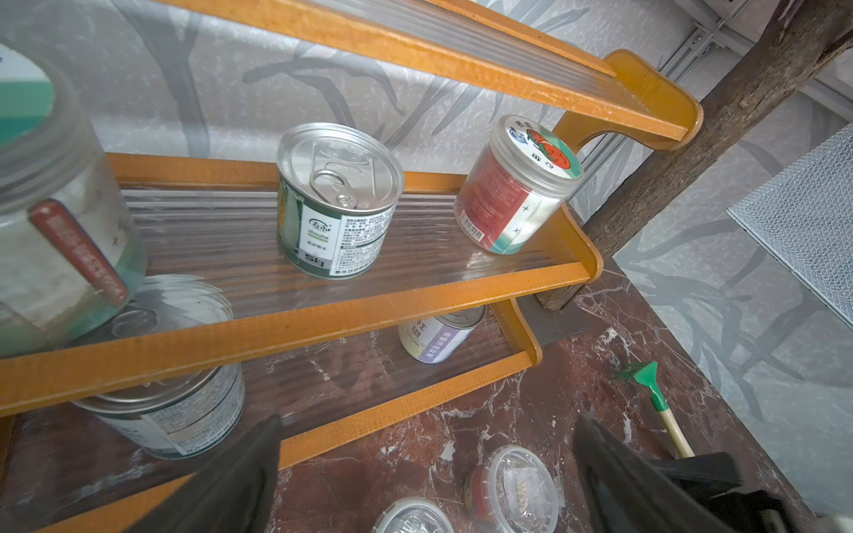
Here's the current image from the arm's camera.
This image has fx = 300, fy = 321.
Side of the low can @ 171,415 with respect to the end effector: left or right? left
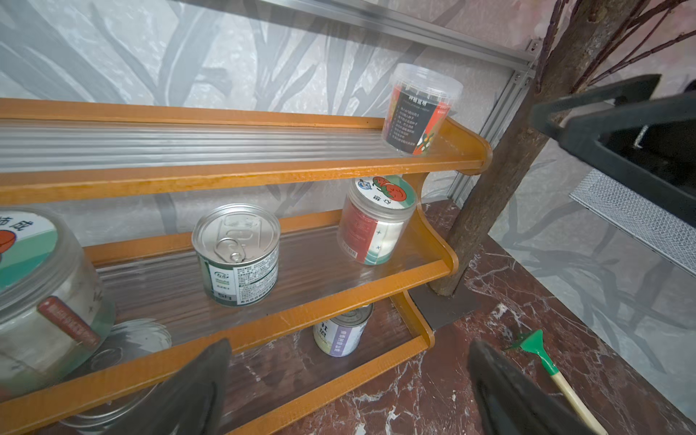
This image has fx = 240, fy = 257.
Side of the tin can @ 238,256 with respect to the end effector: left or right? left
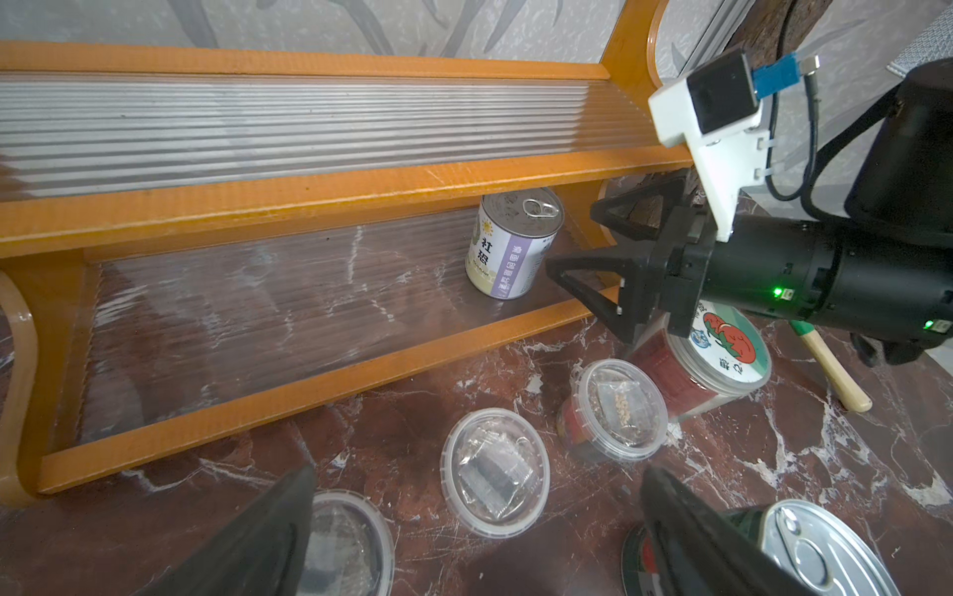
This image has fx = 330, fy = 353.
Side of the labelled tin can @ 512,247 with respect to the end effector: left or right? right
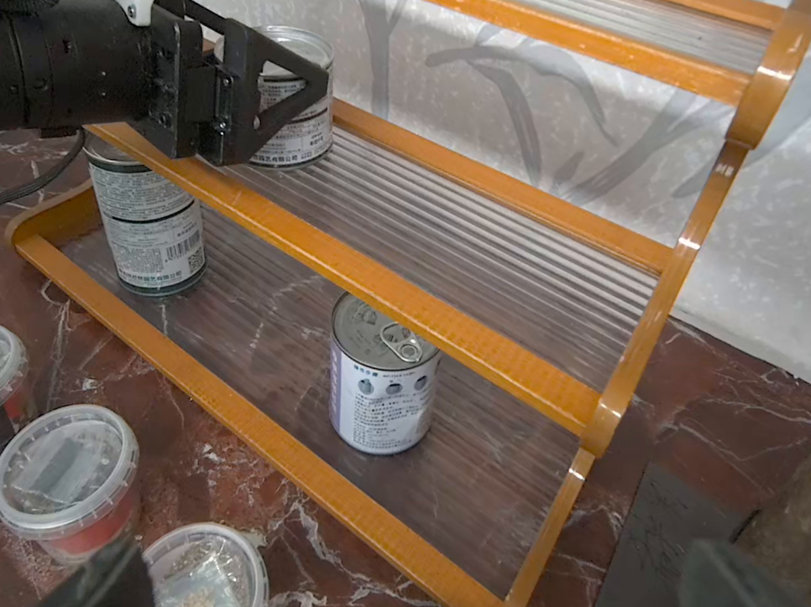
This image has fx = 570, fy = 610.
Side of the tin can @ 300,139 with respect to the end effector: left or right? left
